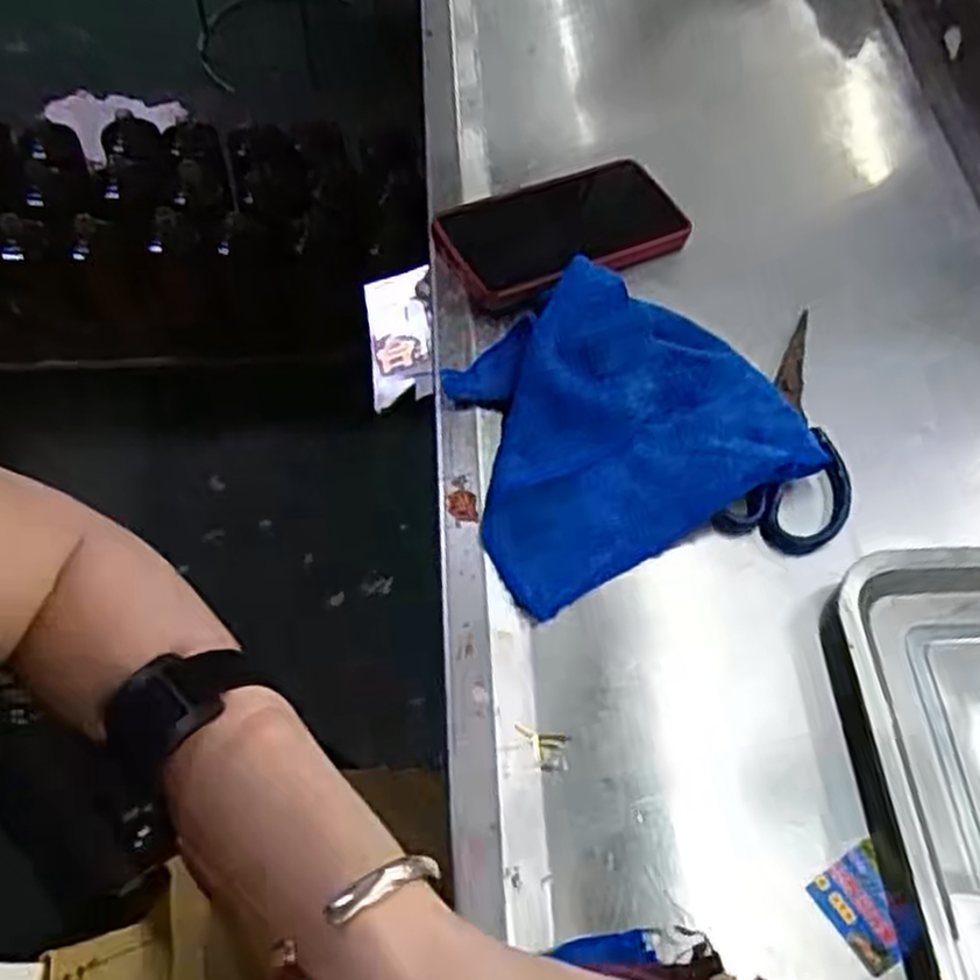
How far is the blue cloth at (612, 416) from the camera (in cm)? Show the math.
Opposite edges: (481, 542), (773, 384)
Real size ≈ 19.3 cm
Size in pixels = sqrt((773 - 481)^2 + (542 - 384)^2) = 332 px
Focal length ≈ 910 px
Distance = focal length * real size / size in pixels = 910 * 19.3 / 332 = 52.9 cm
